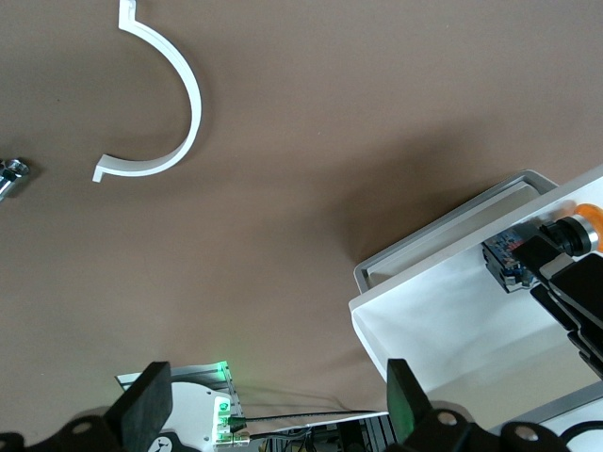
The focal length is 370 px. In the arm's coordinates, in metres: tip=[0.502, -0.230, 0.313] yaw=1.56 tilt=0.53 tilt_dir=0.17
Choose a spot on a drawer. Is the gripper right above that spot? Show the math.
Drawer: at (443, 330)
Where the gripper would land: (264, 128)
Error right in the picture ≈ 0.153 m
Error up in the picture ≈ -0.133 m
Picture right, in the arm's axes = (cos(yaw), sin(yaw)) = (cos(1.56), sin(1.56)) = (0.011, 1.000)
Picture up, in the arm's axes = (-sin(yaw), cos(yaw)) = (-1.000, 0.011)
Move = error right × picture right + error up × picture up = 0.153 × (0.011, 1.000) + (-0.133) × (-1.000, 0.011) = (0.135, 0.152) m
New position = tip + move = (0.502, -0.230) + (0.135, 0.152) = (0.637, -0.078) m
Distance to move = √(0.135² + 0.152²) = 0.203 m
Lined up (within 0.02 m)? 0.203 ≥ 0.02, so no
